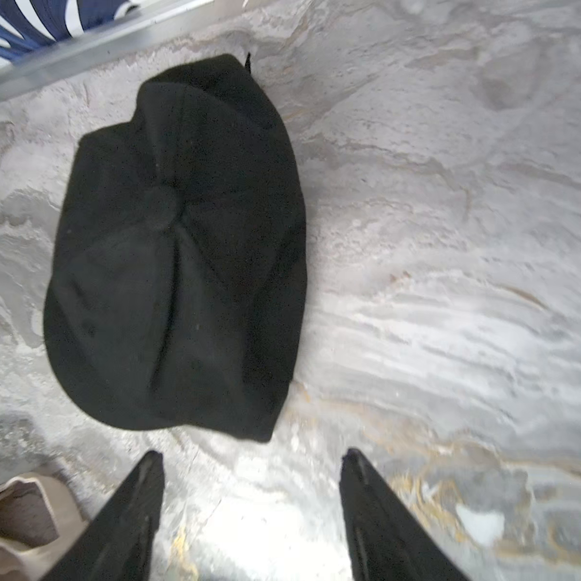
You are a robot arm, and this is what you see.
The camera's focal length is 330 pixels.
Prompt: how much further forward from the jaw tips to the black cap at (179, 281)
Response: 6.5 cm

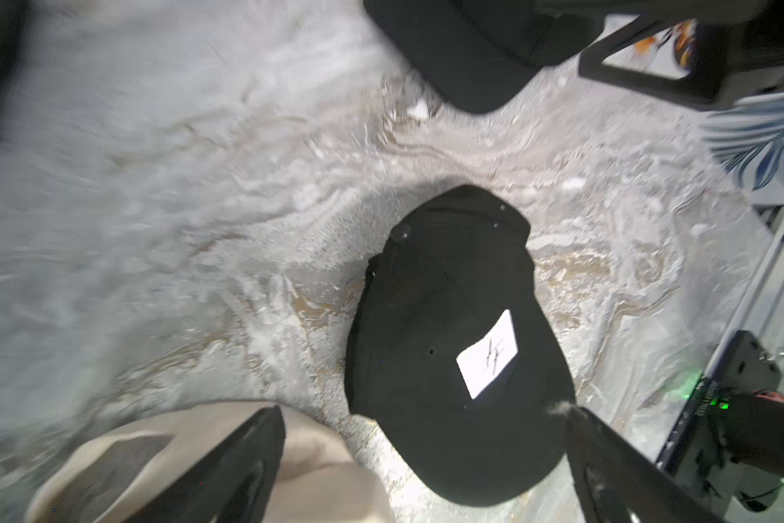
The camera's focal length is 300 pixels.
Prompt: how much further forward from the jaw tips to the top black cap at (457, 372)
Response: 8.0 cm

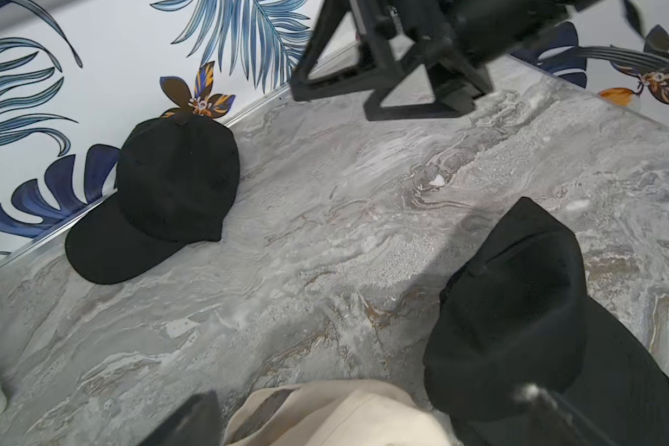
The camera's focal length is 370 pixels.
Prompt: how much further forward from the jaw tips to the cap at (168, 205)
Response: 33.3 cm

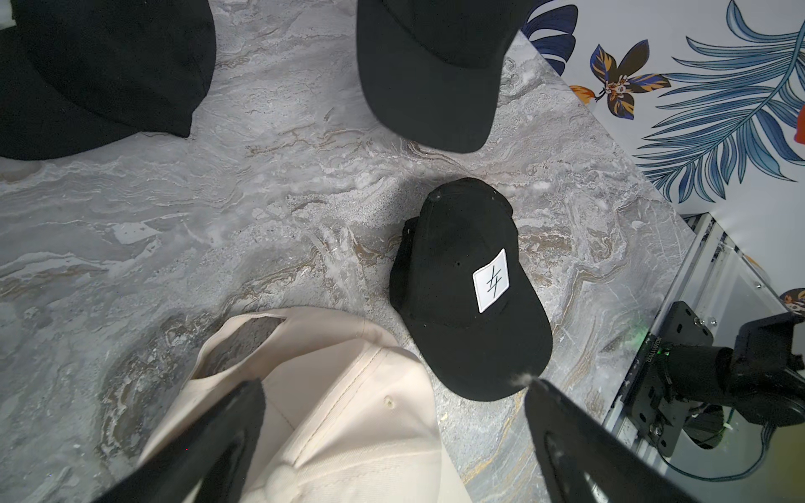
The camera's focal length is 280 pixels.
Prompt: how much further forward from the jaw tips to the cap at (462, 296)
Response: 15.8 cm

